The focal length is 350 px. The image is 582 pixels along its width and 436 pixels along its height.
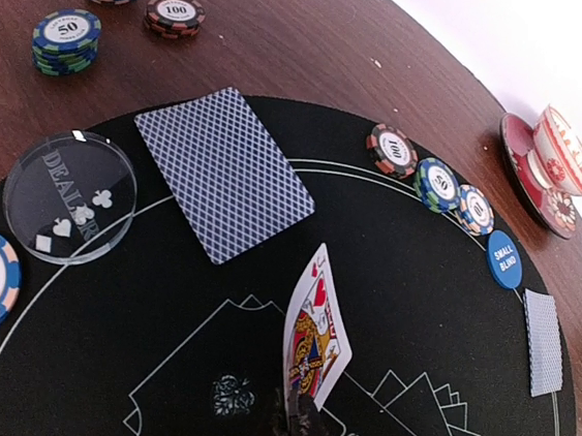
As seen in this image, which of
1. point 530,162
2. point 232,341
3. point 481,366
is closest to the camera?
point 232,341

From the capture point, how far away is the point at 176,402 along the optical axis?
119mm

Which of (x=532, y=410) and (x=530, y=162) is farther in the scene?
(x=530, y=162)

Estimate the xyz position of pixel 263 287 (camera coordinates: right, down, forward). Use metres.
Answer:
(-0.012, 0.031, 0.155)

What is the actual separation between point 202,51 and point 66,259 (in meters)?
0.15

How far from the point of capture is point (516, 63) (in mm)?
361

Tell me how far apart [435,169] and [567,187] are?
19.8cm

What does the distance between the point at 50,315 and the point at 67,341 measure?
0.01 metres

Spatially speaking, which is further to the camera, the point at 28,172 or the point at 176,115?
the point at 176,115

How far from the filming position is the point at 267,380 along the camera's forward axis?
138 millimetres

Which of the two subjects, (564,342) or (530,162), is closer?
(564,342)

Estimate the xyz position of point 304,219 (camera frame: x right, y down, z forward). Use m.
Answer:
(0.007, 0.001, 0.179)

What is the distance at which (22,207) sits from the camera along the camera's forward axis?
113mm

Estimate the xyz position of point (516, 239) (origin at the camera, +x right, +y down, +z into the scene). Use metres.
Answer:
(0.199, 0.019, 0.266)

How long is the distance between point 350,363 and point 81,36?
22.1 cm

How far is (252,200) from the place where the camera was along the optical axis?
169 mm

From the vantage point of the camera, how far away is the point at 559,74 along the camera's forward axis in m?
0.33

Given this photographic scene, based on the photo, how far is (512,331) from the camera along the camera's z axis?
218mm

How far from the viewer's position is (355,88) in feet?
0.82

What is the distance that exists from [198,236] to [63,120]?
9.3 cm

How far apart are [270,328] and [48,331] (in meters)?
0.09

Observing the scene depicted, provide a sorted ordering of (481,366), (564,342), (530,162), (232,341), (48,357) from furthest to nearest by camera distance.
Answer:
1. (530,162)
2. (564,342)
3. (481,366)
4. (232,341)
5. (48,357)

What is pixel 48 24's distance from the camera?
14.3 centimetres
